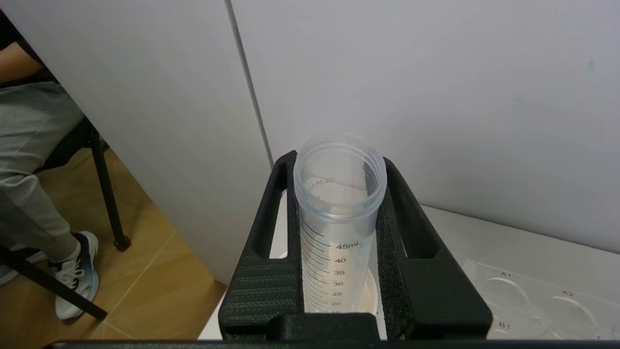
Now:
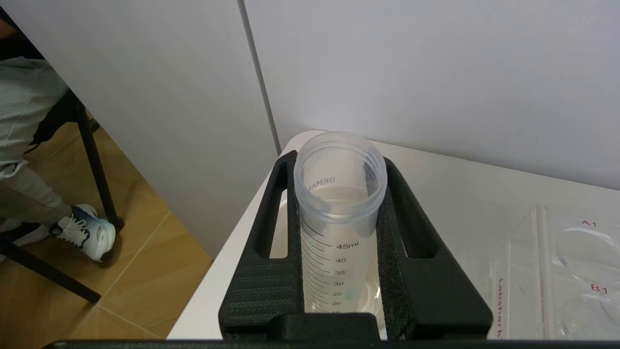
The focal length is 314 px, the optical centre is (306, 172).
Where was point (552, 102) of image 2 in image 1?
[494, 169]
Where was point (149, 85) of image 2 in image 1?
[167, 130]
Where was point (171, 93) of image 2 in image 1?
[185, 139]
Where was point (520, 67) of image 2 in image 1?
[467, 144]
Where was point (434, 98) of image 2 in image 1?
[405, 160]
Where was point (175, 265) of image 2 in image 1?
[179, 284]
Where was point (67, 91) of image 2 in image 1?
[83, 117]
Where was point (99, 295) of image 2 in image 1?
[105, 313]
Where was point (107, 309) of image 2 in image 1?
[113, 326]
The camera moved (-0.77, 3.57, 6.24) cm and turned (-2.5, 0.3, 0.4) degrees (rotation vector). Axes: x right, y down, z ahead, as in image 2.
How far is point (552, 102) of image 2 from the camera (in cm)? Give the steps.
Match in image 1: (494, 169)
Lens distortion: small
With the camera's turn undone = (494, 169) rotated by (2.5, -0.3, -0.4) degrees = (492, 154)
Parallax in x = 492 - 552 = -60 px
Pixels from centre = 492 - 306 = 186 px
Depth = (focal length × move right - pixels from centre × move ahead) / parallax = (314 × (-0.77) - 186 × 6.24) / (-60) = (-241.78 - 1160.64) / (-60) = -1402.42 / (-60) = 23.4 cm
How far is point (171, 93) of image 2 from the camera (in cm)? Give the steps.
Match in image 1: (185, 139)
Lens distortion: small
With the camera's turn undone = (185, 139) rotated by (2.5, -0.3, -0.4) degrees = (182, 126)
Parallax in y = 126 - 93 = 33 px
Pixels from centre = 126 - 172 = -46 px
Depth = (focal length × move down - pixels from centre × move ahead) / parallax = (314 × 3.57 - (-46) × 6.24) / 33 = (1120.98 - (-287.04)) / 33 = 1408.02 / 33 = 42.7 cm
